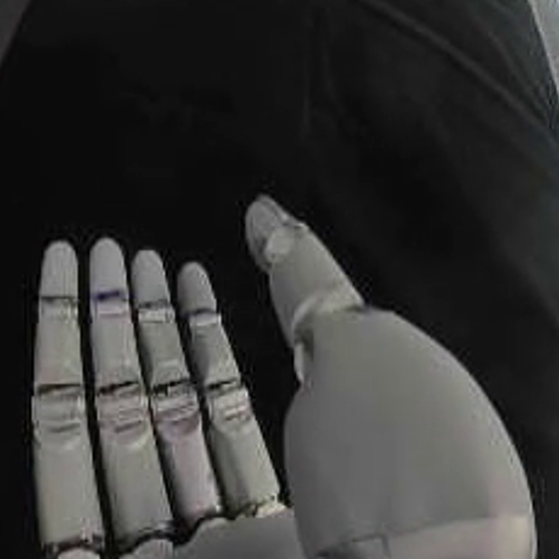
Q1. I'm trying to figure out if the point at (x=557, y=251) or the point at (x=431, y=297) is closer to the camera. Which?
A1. point at (x=431, y=297)

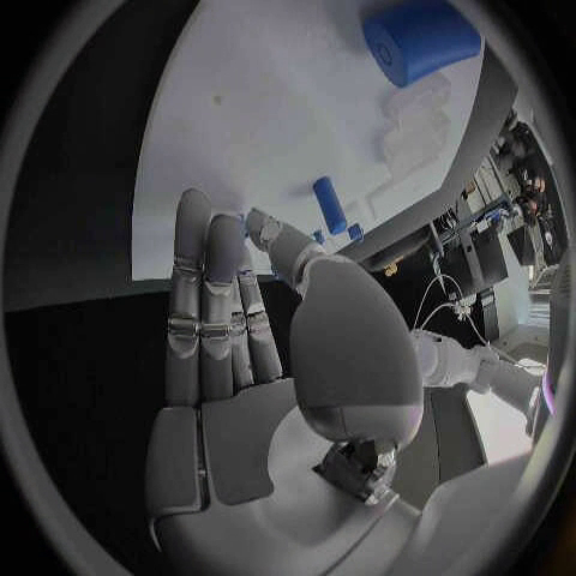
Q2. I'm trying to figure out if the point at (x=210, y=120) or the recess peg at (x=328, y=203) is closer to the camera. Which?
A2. point at (x=210, y=120)

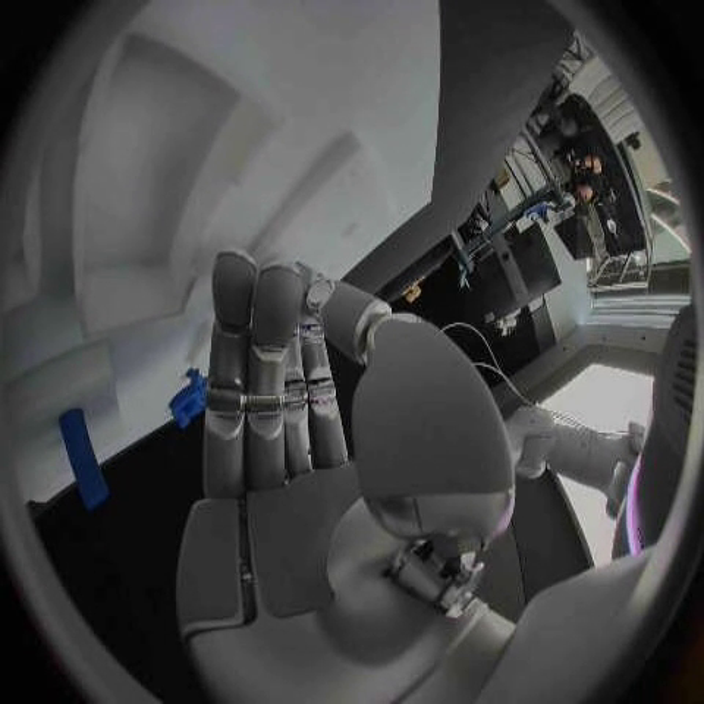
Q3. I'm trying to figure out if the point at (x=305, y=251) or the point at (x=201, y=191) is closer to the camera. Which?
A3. point at (x=201, y=191)

